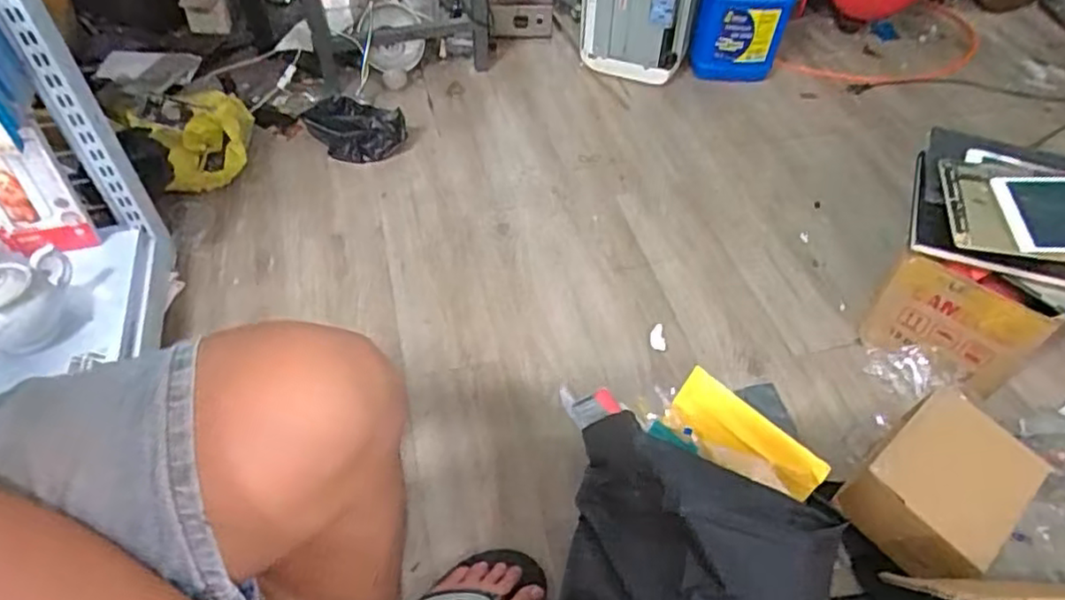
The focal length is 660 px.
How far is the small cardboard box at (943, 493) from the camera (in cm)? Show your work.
Edges: (999, 424), (891, 560)
Physical size ≈ 21.4 cm
Size in pixels = √((999 − 891)² + (560 − 424)²) = 174 px
Depth = focal length × physical size / size in pixels = 660 × 21.4 / 174 = 81.2 cm
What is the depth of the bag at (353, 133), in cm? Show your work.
Edges: (300, 117), (407, 140)
Physical size ≈ 22.8 cm
Size in pixels = √((407 − 300)² + (140 − 117)²) = 109 px
Depth = focal length × physical size / size in pixels = 660 × 22.8 / 109 = 138.1 cm
